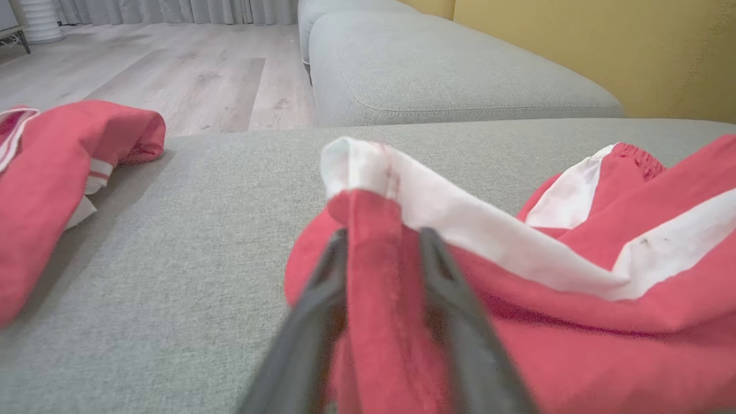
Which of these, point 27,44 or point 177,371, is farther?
point 27,44

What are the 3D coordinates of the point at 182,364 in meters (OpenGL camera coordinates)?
(-0.079, -0.067, -0.147)

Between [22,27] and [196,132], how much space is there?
192.2 cm

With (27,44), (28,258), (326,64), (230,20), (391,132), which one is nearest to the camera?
(28,258)

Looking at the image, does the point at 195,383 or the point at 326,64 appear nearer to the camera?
the point at 195,383

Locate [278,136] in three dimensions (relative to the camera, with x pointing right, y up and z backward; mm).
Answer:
(-91, 72, -358)

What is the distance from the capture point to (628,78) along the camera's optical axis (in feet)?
2.20

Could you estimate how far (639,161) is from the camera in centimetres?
20.2

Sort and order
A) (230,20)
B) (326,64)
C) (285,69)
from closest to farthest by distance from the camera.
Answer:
(326,64)
(285,69)
(230,20)

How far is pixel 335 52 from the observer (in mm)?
848

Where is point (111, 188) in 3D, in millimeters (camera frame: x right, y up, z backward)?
(-191, 14, -261)

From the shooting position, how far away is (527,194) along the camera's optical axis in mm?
248

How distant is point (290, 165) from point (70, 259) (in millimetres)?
153

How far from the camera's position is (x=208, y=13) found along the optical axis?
3.12 meters

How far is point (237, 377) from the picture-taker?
14.3 centimetres

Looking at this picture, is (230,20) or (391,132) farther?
(230,20)

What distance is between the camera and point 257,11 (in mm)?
3177

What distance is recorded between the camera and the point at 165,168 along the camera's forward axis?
0.29m

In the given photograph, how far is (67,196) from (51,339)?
8.1 cm

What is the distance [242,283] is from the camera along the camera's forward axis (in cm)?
18.2

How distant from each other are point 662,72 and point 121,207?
85.5 cm

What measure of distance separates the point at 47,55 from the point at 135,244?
2778 mm

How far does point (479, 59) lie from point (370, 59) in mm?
222
